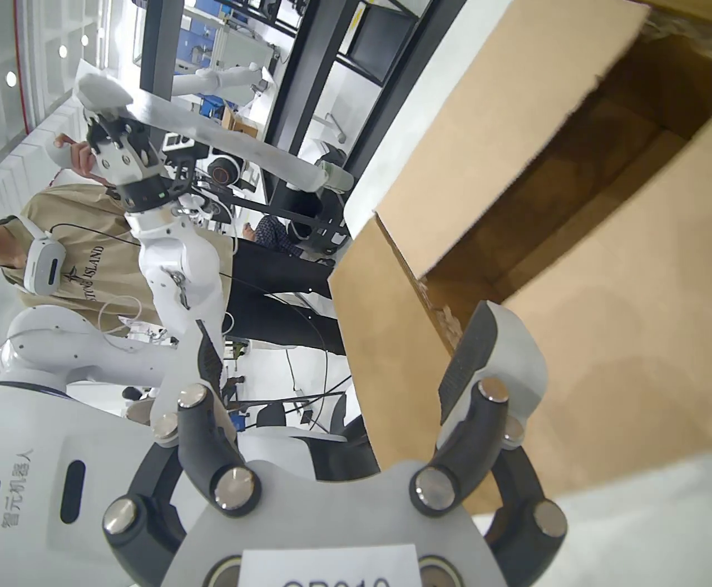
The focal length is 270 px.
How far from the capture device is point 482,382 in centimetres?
7.5

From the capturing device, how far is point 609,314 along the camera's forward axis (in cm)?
12.0

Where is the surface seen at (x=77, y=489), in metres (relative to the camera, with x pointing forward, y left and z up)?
(0.303, 0.328, -0.233)

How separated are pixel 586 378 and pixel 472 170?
15.0cm

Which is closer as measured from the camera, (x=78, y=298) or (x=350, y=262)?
(x=350, y=262)

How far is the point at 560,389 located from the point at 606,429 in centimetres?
2.6

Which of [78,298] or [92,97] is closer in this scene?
[92,97]

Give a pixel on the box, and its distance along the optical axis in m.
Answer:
[555,221], 0.289 m

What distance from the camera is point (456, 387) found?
0.086 m

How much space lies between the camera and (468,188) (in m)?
0.196

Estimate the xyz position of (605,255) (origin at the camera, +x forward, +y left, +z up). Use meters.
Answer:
(0.123, -0.125, 0.020)

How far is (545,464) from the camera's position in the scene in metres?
0.144

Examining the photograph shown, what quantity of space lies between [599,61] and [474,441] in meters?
0.215

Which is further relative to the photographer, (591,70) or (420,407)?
(420,407)

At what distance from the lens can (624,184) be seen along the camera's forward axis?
23.9 cm

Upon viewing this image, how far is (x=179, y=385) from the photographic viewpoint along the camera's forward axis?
0.088m

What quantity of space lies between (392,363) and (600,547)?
0.273m

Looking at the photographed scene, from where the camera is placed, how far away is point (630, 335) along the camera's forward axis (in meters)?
0.112
